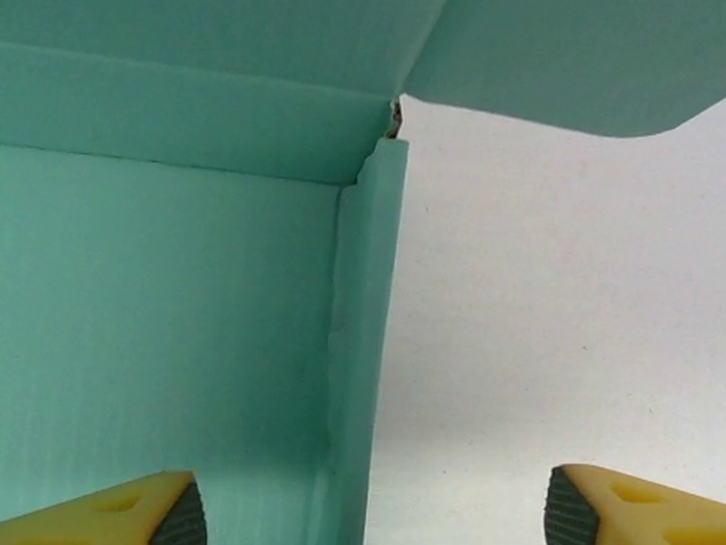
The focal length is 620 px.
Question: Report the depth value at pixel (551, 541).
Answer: Depth: 9.6 cm.

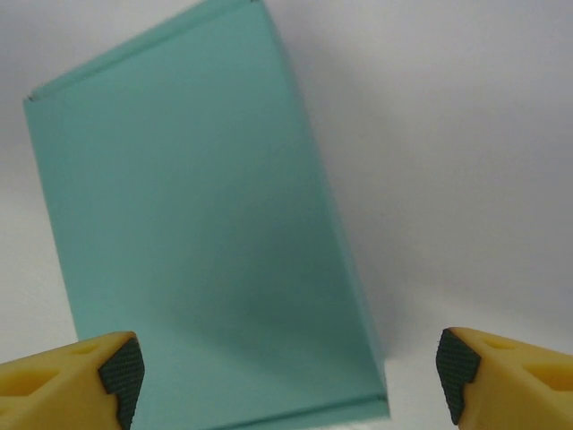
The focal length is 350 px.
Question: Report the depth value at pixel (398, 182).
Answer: Depth: 14.6 cm.

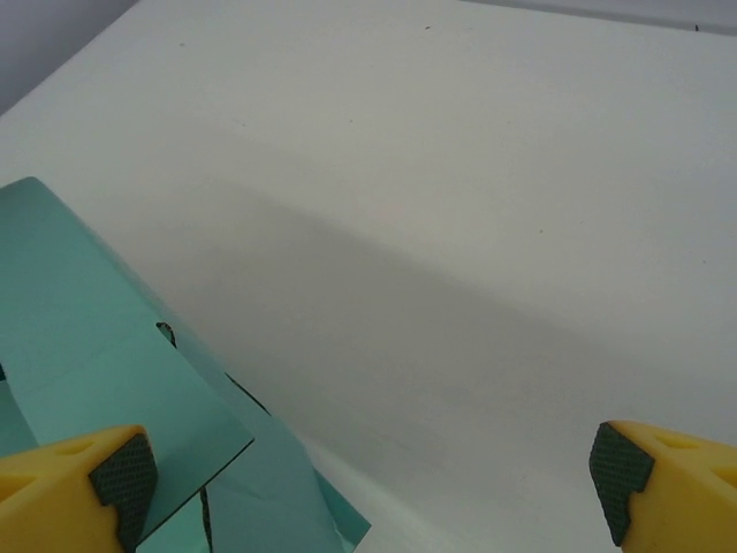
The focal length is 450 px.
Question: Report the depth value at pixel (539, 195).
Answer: Depth: 32.8 cm.

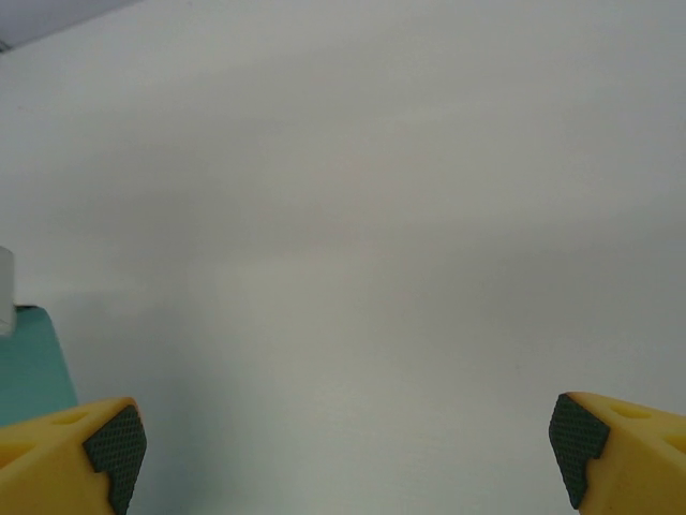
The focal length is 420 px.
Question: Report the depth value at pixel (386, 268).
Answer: Depth: 27.8 cm.

